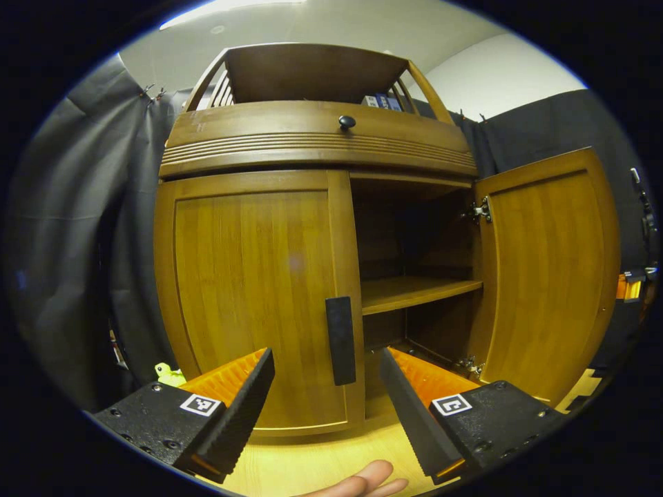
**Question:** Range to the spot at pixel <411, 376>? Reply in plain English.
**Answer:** Roughly 10.1cm from the viewpoint.

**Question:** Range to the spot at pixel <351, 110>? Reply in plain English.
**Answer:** Roughly 26.8cm from the viewpoint.

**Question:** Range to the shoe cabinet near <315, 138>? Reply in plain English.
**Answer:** Roughly 24.9cm from the viewpoint.

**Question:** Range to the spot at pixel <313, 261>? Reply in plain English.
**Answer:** Roughly 24.3cm from the viewpoint.

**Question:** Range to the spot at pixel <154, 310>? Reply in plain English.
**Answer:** Roughly 48.9cm from the viewpoint.

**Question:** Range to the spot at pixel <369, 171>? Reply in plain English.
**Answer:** Roughly 26.8cm from the viewpoint.

